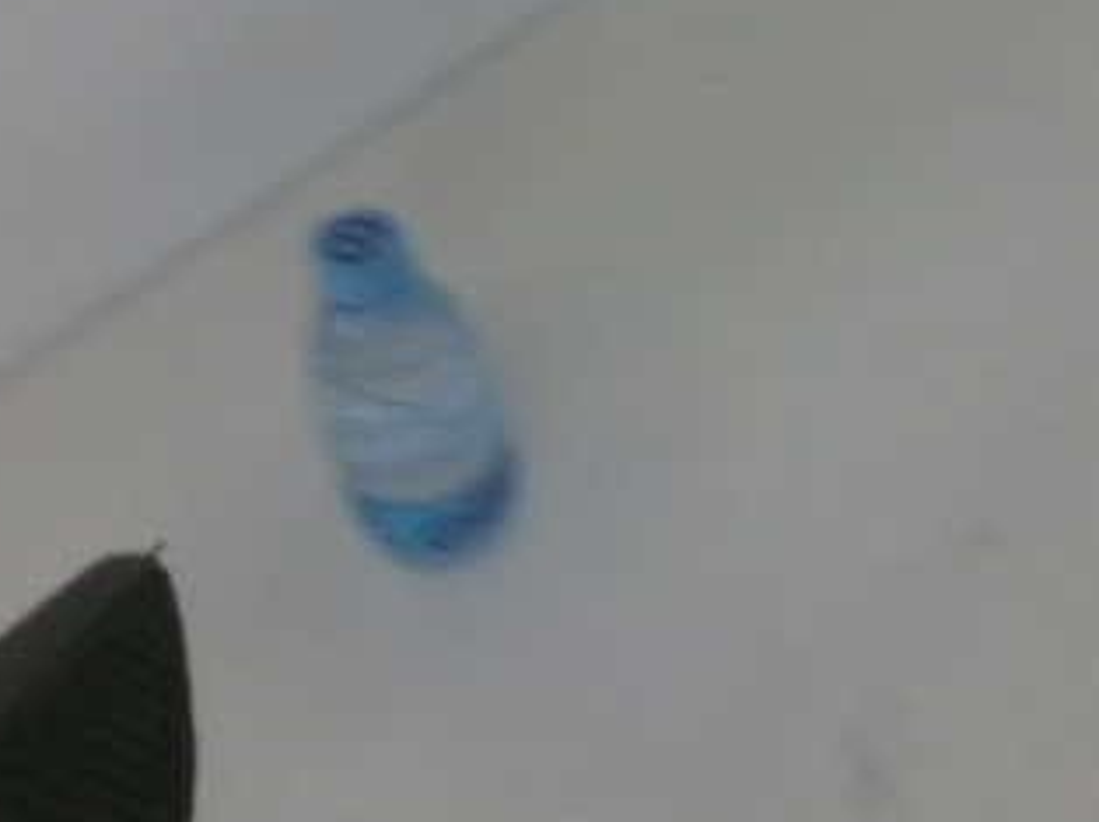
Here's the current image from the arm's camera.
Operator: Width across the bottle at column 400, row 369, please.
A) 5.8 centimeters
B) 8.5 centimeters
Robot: A
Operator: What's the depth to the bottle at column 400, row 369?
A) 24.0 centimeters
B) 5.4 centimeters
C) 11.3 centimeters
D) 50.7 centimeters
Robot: D
